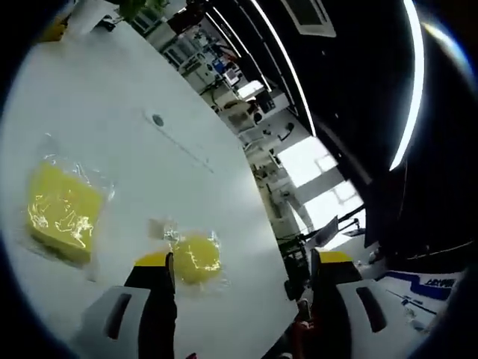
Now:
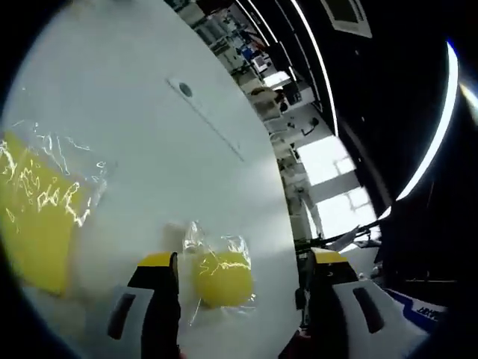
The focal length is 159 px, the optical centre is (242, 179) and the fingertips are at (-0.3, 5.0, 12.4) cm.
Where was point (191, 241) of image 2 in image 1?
[170, 232]
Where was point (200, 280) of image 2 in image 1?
[179, 260]
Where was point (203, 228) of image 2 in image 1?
[177, 220]
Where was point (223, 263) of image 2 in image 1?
[196, 247]
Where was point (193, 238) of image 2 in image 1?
[171, 229]
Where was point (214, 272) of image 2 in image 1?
[190, 255]
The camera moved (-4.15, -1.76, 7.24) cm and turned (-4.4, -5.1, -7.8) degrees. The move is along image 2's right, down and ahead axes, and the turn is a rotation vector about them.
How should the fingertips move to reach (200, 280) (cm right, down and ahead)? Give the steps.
Match in image 1: (179, 260)
Lens distortion: large, but it mostly cancels out here
With the camera's turn undone = (179, 260) rotated by (4.4, 5.1, 7.8) degrees = (188, 235)
Disparity in y = 235 - 280 = -45 px
Pixels from centre = 235 - 179 = 56 px
Depth = (focal length · move down - pixels from centre · move ahead) / disparity = (159 · (-1.76) - 56 · 7.24) / (-45) = (-279.84 - 405.44) / (-45) = -685.28 / (-45) = 15.2 cm
Right of the camera ≈ -4.8 cm
Down from the camera ≈ 11.6 cm
Offset = (right, down, depth) - fingertips = (-4.8, 11.6, 15.2) - (-0.3, 5.0, 12.4) = (-4.5, 6.6, 2.8) cm
Would closing now pinch that exact spot? no
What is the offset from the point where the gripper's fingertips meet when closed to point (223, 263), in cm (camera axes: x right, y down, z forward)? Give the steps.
Match in image 1: (196, 247)
Lens distortion: small
With the camera's turn undone = (196, 247) rotated by (4.4, 5.1, 7.8) degrees = (205, 226)
Disparity in y = 226 - 263 = -37 px
Pixels from centre = 226 - 179 = 47 px
Depth = (focal length · move down - pixels from centre · move ahead) / disparity = (159 · (-1.76) - 47 · 7.24) / (-37) = (-279.84 - 340.28) / (-37) = -620.12 / (-37) = 16.8 cm
Right of the camera ≈ -2.2 cm
Down from the camera ≈ 9.9 cm
Offset = (right, down, depth) - fingertips = (-2.2, 9.9, 16.8) - (-0.3, 5.0, 12.4) = (-1.9, 4.9, 4.4) cm
Would closing now pinch that exact spot? no
